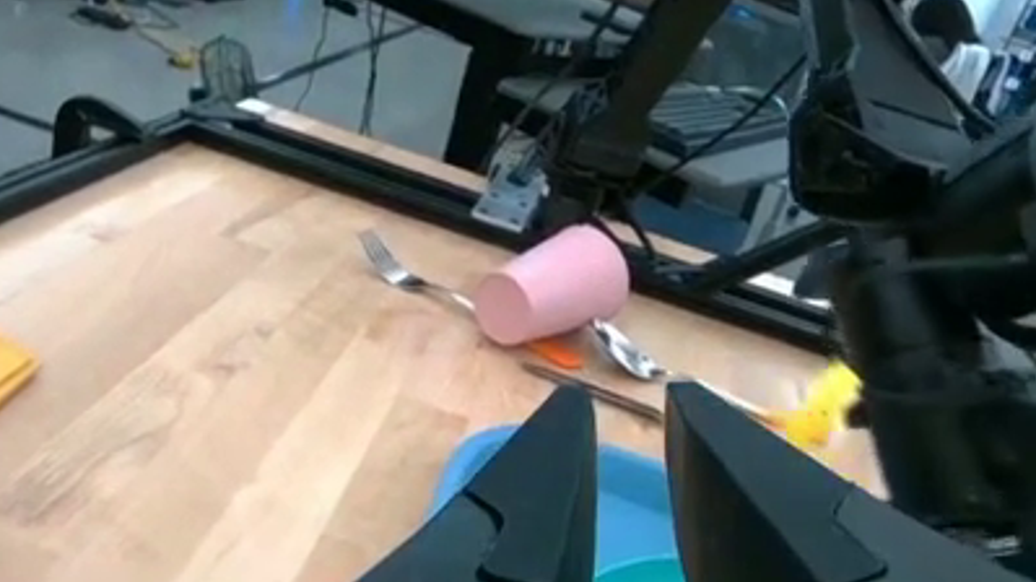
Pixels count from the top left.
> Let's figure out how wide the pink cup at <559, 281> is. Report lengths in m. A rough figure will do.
0.06 m
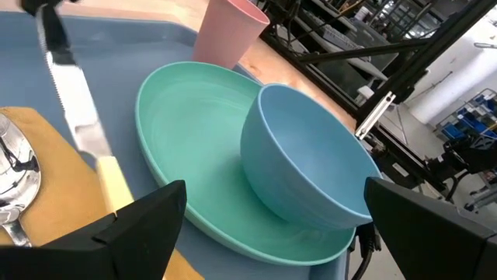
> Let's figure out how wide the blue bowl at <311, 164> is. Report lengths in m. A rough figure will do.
0.12 m
